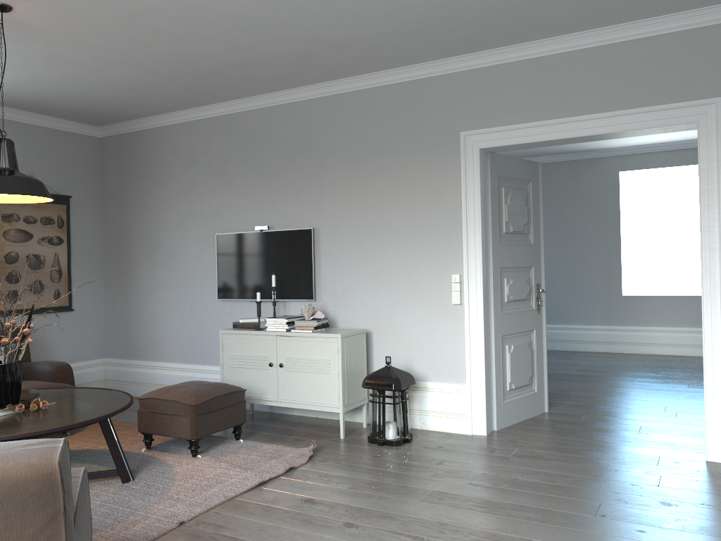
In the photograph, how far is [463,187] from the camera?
453cm

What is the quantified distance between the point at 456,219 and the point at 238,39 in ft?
6.42

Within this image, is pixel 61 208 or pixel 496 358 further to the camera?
pixel 61 208

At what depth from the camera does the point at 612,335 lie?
27.6 ft

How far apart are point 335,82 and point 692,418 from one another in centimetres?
385

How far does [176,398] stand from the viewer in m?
4.09

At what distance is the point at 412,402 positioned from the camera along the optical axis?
4.74 metres

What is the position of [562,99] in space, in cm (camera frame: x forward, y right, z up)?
(422, 137, 113)

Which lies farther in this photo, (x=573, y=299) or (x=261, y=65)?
(x=573, y=299)

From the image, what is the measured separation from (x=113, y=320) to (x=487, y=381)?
396 cm

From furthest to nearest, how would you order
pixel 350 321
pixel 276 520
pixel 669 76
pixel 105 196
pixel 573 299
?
pixel 573 299 > pixel 105 196 > pixel 350 321 > pixel 669 76 > pixel 276 520

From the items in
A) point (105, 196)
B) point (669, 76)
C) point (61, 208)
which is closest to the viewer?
point (669, 76)

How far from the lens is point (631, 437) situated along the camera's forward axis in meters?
4.35

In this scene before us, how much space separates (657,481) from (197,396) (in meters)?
2.82

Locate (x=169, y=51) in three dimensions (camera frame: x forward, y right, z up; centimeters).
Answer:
(425, -130, 147)

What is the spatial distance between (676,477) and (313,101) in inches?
148

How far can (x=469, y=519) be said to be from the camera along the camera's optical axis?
3.03 m

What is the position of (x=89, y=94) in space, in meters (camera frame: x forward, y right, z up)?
(5.24, -2.27, 1.44)

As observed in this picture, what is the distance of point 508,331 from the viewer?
4.77 metres

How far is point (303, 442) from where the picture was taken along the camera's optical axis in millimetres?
4451

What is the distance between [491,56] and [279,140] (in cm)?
192

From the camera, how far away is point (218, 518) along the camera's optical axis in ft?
10.2

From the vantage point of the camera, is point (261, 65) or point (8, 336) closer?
point (8, 336)
